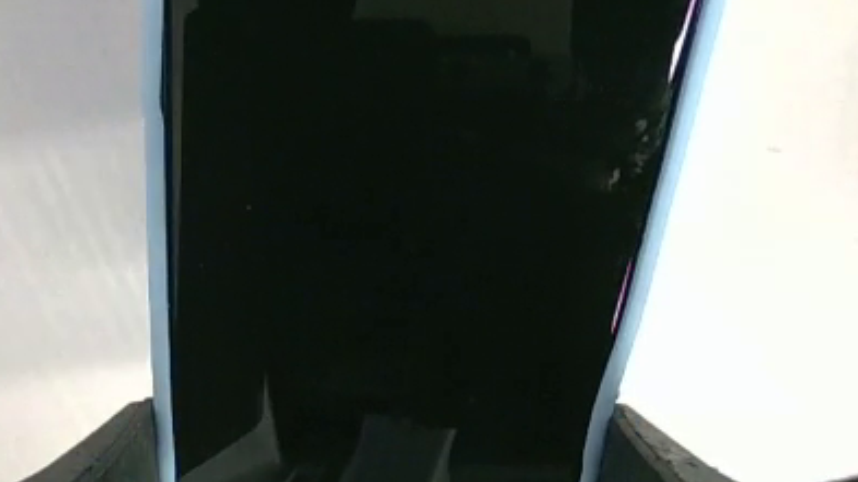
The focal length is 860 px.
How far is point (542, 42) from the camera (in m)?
0.108
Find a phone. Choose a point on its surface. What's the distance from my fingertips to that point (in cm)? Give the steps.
Where the fingertips would meet: pixel (386, 422), depth ≈ 14.9 cm
Phone: pixel (437, 3), depth ≈ 10.6 cm
Ahead = object depth - fingertip depth = 10.6 - 14.9 = -4.3 cm
Right of the fingertips ≈ 0.7 cm
Down from the fingertips ≈ -5.7 cm
Distance = √(ahead² + right² + down²) = √((-4.3)² + 0.7² + (-5.7)²) = 7.2 cm
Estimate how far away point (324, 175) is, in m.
0.116
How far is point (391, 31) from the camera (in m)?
0.108
